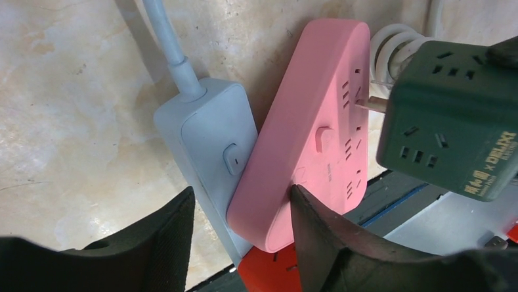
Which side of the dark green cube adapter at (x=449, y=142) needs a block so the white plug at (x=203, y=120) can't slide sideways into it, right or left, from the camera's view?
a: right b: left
b

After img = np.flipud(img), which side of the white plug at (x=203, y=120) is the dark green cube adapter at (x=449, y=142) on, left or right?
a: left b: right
b

